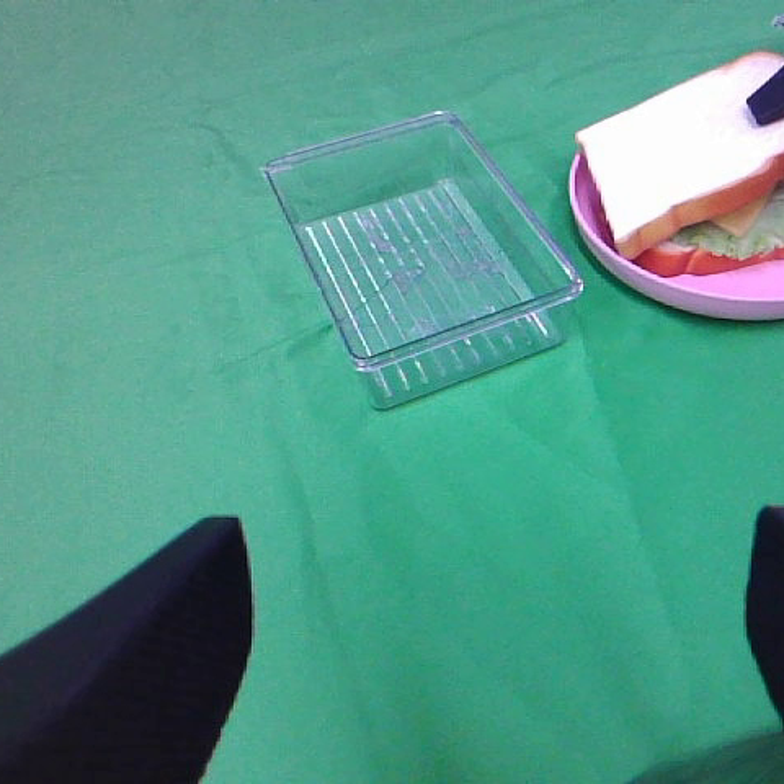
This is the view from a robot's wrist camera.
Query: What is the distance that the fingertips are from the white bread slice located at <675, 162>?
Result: 40.8 cm
